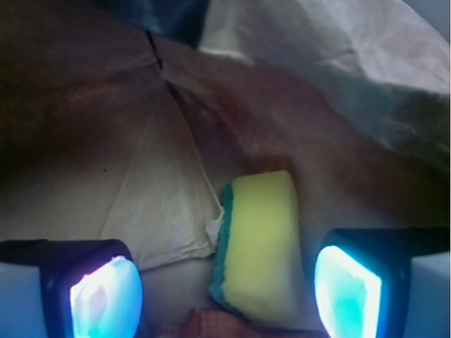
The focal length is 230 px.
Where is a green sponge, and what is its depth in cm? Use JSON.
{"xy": [258, 243], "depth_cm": 8.5}
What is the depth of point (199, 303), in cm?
10.2
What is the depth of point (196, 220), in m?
0.110
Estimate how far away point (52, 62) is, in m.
0.096
